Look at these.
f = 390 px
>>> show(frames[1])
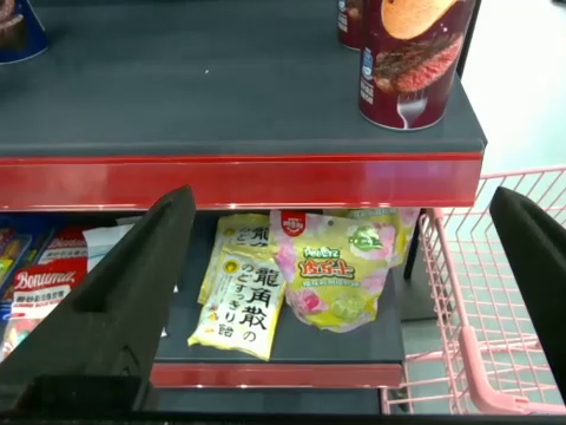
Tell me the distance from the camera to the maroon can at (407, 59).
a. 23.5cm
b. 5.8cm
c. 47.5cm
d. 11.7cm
a. 23.5cm
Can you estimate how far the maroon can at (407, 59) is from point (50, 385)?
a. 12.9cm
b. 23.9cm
b. 23.9cm
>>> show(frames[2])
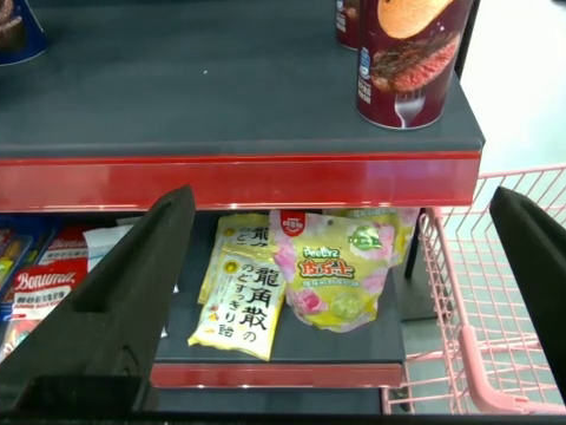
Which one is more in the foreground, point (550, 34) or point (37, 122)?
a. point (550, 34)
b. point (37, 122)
b. point (37, 122)
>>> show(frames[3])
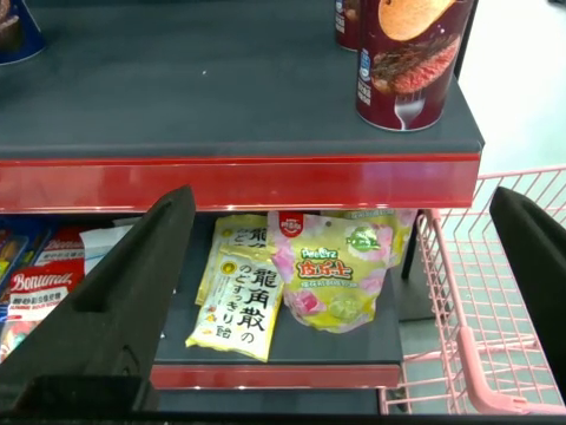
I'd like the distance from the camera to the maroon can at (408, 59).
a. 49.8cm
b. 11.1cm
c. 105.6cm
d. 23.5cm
d. 23.5cm
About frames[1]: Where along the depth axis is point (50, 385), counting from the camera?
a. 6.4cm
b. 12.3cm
a. 6.4cm
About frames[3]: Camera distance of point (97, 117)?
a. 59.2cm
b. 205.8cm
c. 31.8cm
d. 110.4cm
c. 31.8cm
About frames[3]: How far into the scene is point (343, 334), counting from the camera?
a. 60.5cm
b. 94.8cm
a. 60.5cm
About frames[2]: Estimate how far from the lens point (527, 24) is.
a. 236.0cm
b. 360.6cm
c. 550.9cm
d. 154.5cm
a. 236.0cm
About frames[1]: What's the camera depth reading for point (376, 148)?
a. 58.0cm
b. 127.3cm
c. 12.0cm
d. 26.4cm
d. 26.4cm
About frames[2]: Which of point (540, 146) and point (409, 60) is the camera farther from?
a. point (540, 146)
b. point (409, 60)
a. point (540, 146)
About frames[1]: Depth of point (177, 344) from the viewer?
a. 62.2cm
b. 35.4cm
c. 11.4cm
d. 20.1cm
a. 62.2cm
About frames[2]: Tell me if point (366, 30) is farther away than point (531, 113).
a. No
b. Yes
a. No
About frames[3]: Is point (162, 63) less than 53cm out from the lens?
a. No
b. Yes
b. Yes
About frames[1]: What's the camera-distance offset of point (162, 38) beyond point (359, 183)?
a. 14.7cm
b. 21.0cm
a. 14.7cm
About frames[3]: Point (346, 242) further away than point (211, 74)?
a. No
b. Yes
b. Yes
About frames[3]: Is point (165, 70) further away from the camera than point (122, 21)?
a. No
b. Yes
a. No
